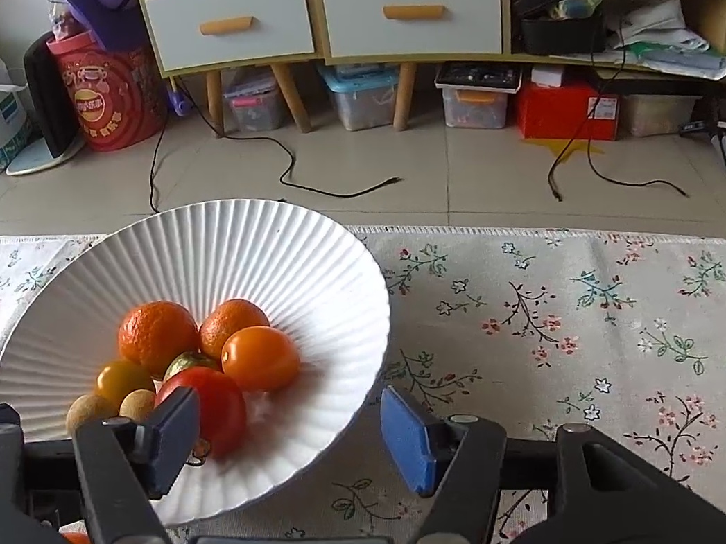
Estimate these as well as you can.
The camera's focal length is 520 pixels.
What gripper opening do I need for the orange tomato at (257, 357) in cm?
3.4 cm.
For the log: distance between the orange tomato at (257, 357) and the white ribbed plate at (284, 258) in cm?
8.3 cm.
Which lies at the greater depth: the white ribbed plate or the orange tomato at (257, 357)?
The white ribbed plate.
